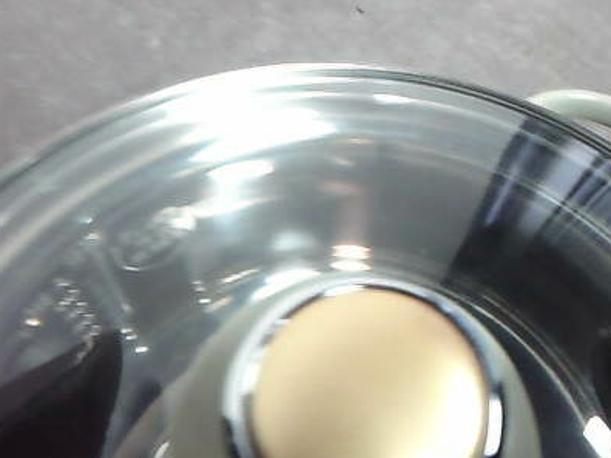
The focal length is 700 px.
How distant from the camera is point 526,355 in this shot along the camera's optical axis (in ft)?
0.822

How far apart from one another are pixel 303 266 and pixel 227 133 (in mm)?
52

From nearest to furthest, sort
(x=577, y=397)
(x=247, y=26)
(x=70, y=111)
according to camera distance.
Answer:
(x=577, y=397)
(x=70, y=111)
(x=247, y=26)

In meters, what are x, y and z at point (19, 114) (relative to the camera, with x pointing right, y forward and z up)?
(-0.151, 0.384, 0.061)

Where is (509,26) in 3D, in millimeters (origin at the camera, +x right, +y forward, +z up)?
(126, 421, 125)

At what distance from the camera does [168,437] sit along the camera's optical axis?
0.145 meters

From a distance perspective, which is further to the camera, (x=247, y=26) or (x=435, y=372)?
(x=247, y=26)

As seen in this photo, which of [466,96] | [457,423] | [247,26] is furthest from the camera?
[247,26]

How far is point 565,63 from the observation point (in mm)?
406

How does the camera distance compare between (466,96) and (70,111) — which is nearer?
(466,96)

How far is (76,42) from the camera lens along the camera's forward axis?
0.410 meters

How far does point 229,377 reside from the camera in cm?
12.9

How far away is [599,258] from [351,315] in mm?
122

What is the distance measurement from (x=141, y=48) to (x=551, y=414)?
297 millimetres

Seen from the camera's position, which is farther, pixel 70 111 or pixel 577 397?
pixel 70 111

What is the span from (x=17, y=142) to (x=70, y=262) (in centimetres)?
19.5

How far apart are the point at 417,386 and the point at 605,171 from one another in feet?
0.414

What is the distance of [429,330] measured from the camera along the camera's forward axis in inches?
4.92

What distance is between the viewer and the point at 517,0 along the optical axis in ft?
1.417

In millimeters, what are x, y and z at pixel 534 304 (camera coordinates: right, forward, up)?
(79, 238, -26)

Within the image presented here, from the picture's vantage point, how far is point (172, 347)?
0.230m

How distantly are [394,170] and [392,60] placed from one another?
19.7cm

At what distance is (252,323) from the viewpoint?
133 mm
